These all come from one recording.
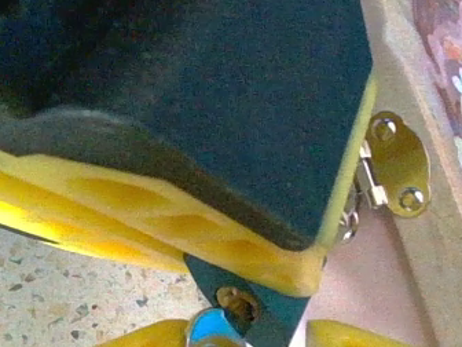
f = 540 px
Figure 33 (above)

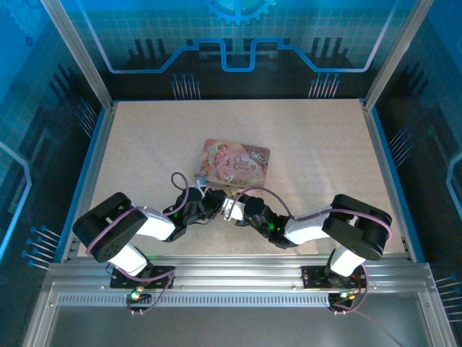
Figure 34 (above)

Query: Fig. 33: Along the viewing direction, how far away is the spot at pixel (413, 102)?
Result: Measured from the camera, the spot at pixel (413, 102) is 11.3 cm away.
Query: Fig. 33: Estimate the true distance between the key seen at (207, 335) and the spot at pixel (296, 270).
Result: The key seen at (207, 335) and the spot at pixel (296, 270) are 2.3 cm apart.
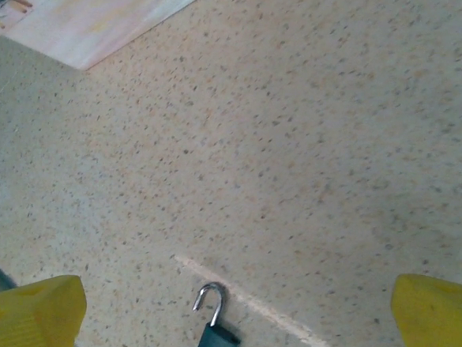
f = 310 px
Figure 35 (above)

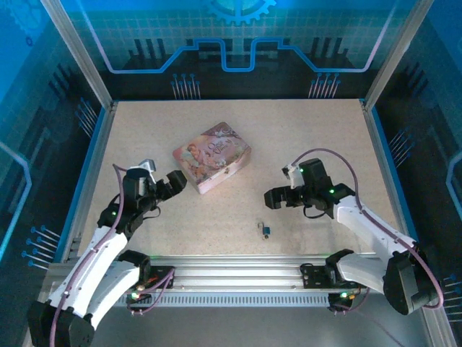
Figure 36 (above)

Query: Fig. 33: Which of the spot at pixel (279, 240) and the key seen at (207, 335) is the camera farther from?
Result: Measured from the camera, the farther of the spot at pixel (279, 240) and the key seen at (207, 335) is the key seen at (207, 335).
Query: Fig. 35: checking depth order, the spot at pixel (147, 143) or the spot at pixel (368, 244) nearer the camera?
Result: Of the spot at pixel (147, 143) and the spot at pixel (368, 244), nearest the camera position is the spot at pixel (368, 244).
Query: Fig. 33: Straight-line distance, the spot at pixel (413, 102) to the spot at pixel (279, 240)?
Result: Measured point to point, the spot at pixel (413, 102) and the spot at pixel (279, 240) are 6.5 cm apart.
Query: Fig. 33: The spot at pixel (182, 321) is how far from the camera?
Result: Relative to the camera, the spot at pixel (182, 321) sits at a depth of 9.0 cm.
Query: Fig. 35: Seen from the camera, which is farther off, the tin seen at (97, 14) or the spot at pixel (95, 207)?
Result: Of the tin seen at (97, 14) and the spot at pixel (95, 207), the one sitting further away is the spot at pixel (95, 207).
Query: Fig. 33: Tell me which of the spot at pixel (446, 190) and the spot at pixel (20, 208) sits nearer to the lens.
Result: In the comparison between the spot at pixel (446, 190) and the spot at pixel (20, 208), the closer to the camera is the spot at pixel (20, 208).
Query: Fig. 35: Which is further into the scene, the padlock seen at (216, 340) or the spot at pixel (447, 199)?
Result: Of the padlock seen at (216, 340) and the spot at pixel (447, 199), the one farther from the camera is the padlock seen at (216, 340).
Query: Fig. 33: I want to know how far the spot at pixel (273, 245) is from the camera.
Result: Looking through the camera, the spot at pixel (273, 245) is about 6.6 cm away.
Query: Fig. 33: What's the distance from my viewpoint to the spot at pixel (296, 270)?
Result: Looking through the camera, the spot at pixel (296, 270) is about 7.8 cm away.
